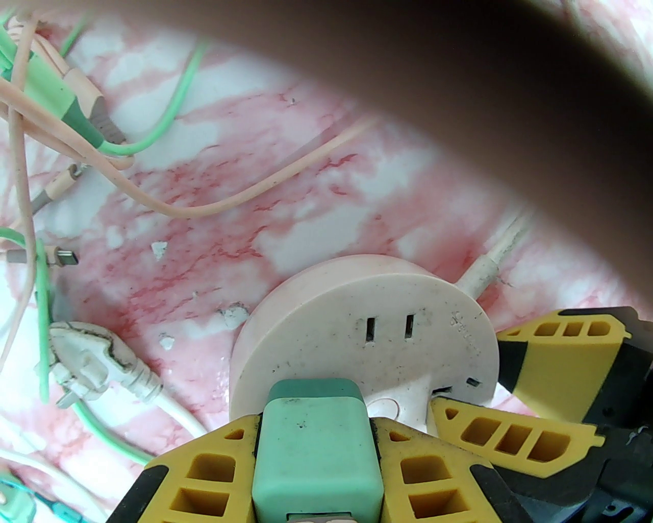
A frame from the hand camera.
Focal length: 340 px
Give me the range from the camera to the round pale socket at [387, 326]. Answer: Estimated at 0.099 m.
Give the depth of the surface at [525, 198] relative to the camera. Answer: Estimated at 0.130 m.
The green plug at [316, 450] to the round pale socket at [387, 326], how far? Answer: approx 0.047 m
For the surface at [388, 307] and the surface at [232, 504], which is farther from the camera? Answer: the surface at [388, 307]
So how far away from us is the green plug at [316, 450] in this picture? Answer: Somewhere near 0.062 m.
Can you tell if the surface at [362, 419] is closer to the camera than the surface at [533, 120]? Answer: yes
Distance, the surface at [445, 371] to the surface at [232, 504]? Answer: About 0.081 m, straight-line.
